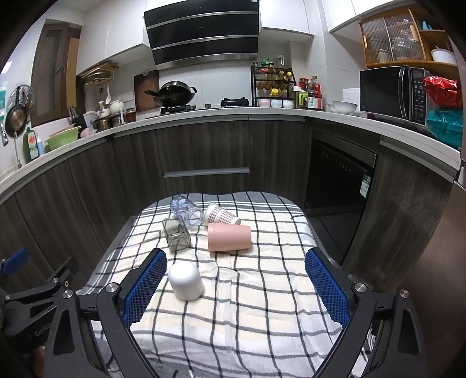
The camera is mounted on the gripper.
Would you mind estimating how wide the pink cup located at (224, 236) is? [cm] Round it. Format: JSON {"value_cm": 7}
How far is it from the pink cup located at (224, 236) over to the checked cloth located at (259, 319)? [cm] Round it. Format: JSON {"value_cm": 21}
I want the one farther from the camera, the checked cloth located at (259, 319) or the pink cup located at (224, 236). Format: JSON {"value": "pink cup"}
